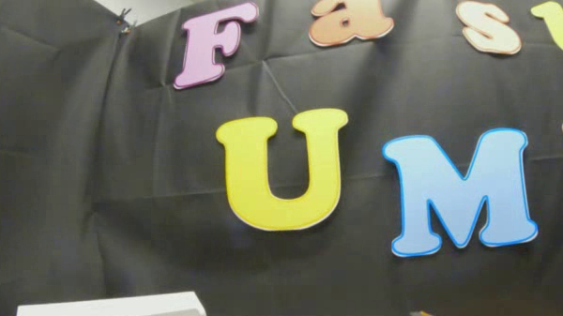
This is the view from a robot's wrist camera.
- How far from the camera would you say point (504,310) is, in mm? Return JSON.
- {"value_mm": 503}
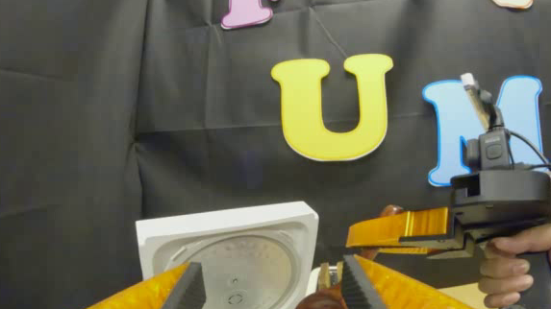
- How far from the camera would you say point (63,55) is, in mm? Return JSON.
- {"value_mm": 698}
